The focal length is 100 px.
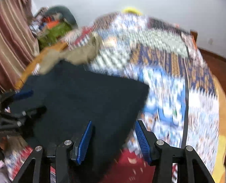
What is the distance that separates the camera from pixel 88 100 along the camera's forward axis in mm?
178

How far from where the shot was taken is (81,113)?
0.538 ft

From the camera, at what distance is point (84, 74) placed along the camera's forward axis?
8.79 inches

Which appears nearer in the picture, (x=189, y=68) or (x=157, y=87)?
(x=157, y=87)

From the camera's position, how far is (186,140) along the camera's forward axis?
0.447ft

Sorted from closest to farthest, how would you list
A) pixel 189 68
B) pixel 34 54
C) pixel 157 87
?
pixel 157 87 → pixel 189 68 → pixel 34 54

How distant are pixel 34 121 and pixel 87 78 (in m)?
0.148

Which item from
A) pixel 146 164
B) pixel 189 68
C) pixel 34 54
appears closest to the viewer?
pixel 146 164

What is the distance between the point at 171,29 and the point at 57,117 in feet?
1.932

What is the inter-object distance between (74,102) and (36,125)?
92 millimetres

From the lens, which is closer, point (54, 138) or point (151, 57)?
point (54, 138)

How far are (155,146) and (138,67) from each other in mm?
231

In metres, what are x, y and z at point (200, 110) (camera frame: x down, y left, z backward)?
(0.038, -0.195, -0.164)

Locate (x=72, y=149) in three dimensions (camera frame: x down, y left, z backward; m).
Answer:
(0.045, 0.031, -0.066)

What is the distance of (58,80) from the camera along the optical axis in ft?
0.795

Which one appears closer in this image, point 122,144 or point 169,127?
point 122,144

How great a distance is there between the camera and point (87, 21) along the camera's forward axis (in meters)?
1.355

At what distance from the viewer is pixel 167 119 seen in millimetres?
171

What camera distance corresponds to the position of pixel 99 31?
0.507m

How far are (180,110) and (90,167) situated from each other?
19.5 centimetres

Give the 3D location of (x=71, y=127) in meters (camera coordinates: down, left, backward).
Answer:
(0.056, 0.066, -0.147)

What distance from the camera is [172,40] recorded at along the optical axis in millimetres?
342

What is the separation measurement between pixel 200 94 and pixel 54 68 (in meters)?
0.421
